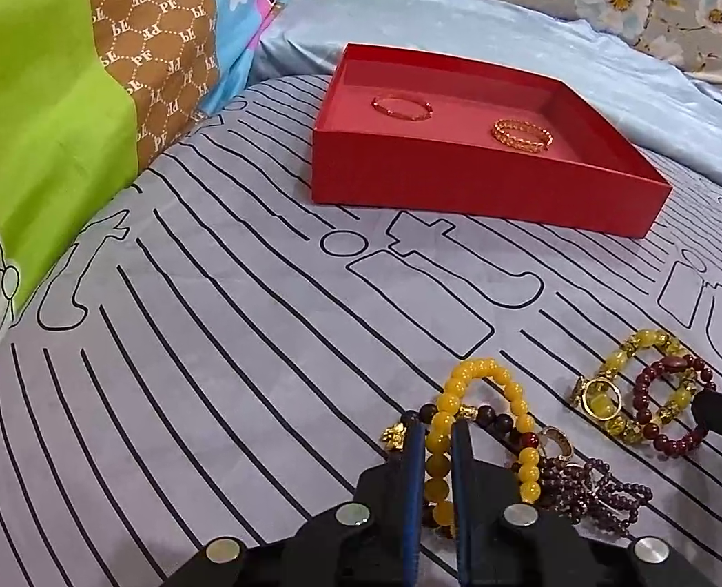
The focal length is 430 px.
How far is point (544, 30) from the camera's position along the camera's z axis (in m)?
0.80

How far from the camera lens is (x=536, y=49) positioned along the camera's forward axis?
57.9 centimetres

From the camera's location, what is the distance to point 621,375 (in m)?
0.18

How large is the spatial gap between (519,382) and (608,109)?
0.42m

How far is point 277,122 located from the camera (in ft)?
1.12

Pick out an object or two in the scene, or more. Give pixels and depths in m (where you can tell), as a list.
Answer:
- red tray (587, 199): 0.242 m
- colourful monkey-print quilt (9, 82)
- purple bead strand (587, 485)
- dark bead bracelet (490, 416)
- yellow bead bracelet (490, 378)

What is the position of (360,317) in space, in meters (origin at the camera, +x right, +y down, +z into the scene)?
(0.000, 0.011, 0.193)

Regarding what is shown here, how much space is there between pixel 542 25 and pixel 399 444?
3.549 feet

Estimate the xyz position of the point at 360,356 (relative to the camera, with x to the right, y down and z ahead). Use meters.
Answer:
(0.000, 0.026, 0.178)

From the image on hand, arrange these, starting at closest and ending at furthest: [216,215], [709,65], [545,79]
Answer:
[216,215] < [545,79] < [709,65]

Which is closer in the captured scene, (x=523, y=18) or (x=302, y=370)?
(x=302, y=370)

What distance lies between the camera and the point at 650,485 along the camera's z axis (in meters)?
0.14

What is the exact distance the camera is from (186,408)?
0.508 ft

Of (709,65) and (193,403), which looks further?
(709,65)

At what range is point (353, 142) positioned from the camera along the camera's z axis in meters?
0.22

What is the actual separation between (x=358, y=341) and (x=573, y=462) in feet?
0.34

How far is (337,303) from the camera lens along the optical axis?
0.20m

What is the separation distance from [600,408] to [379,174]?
0.563 ft
